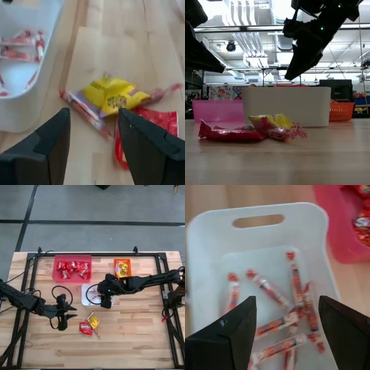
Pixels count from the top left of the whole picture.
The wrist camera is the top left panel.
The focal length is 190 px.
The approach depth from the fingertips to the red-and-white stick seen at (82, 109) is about 0.106 m.
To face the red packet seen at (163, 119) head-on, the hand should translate 0.095 m to the right and 0.065 m down.
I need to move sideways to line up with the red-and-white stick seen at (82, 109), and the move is 0.005 m to the left.
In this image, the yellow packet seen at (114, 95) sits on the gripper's right.
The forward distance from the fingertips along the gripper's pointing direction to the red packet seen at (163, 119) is 0.102 m.
